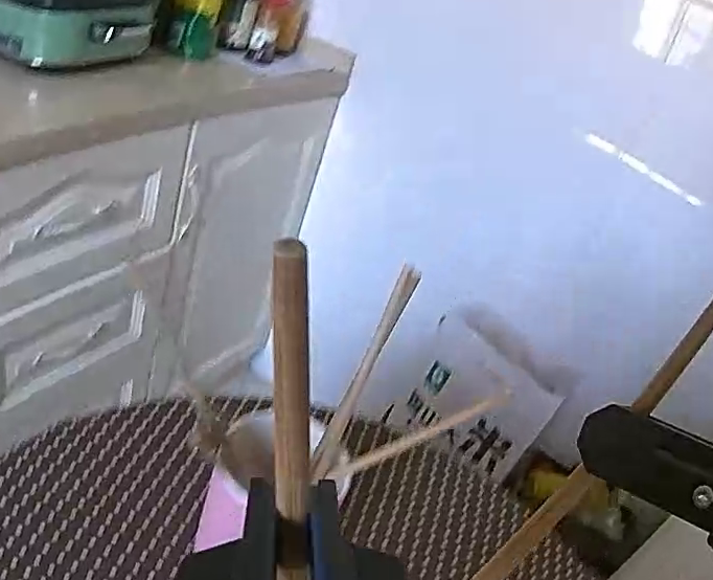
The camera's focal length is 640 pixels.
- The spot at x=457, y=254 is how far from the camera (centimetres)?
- 122.0 centimetres.
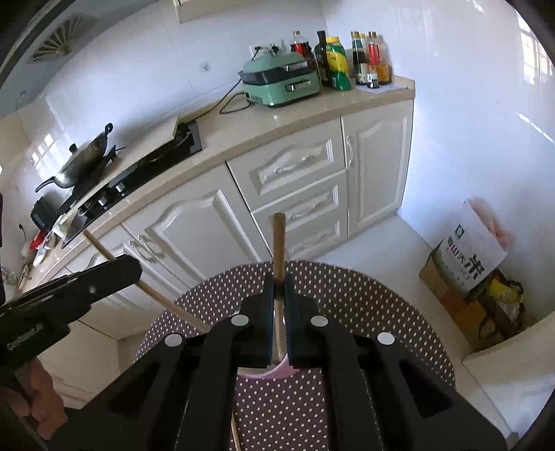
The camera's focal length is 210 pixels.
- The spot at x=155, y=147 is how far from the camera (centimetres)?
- 57.9 centimetres.
